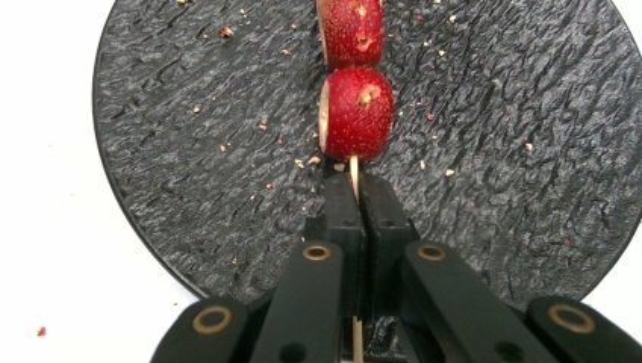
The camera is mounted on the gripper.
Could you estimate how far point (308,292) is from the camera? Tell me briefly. Its depth is about 0.060 m.
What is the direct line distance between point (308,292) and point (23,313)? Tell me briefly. Close to 0.115 m.
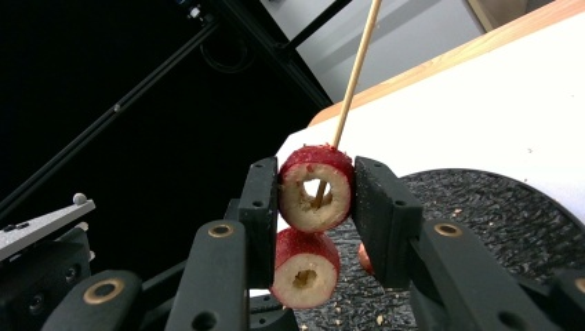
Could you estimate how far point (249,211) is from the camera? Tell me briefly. Its depth is about 0.074 m.
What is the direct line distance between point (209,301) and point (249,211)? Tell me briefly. Close to 0.027 m.
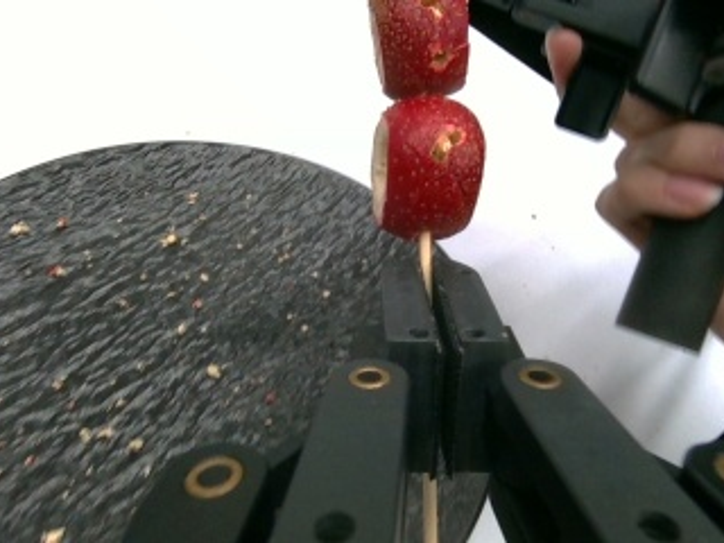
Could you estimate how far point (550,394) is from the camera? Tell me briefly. Its depth is about 0.067 m.
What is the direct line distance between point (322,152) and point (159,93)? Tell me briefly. Close to 0.102 m.
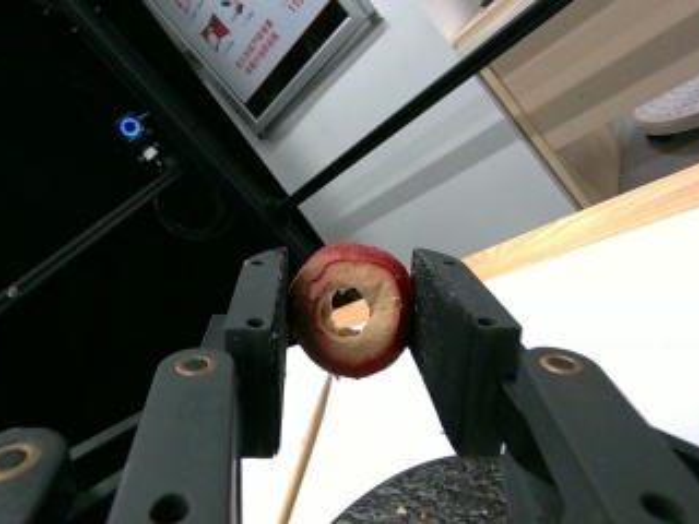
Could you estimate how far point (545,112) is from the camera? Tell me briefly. Its depth is about 1.411 m.
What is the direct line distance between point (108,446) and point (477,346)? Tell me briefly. Close to 0.056 m.
